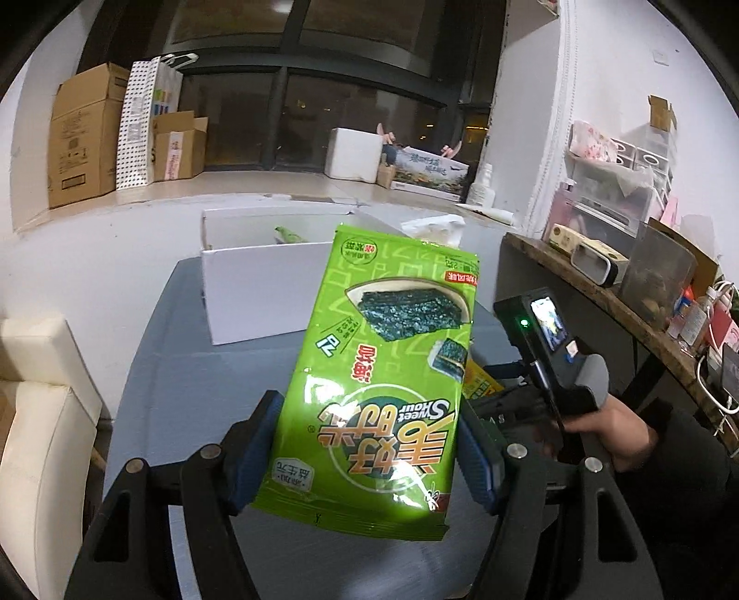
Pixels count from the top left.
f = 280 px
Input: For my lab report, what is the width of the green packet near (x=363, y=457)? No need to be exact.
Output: Around 6 centimeters.
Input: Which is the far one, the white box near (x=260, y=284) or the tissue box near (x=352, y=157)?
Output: The tissue box.
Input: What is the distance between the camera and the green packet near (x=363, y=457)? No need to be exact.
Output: Around 10 centimeters.
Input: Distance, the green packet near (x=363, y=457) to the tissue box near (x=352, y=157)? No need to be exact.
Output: Around 95 centimeters.
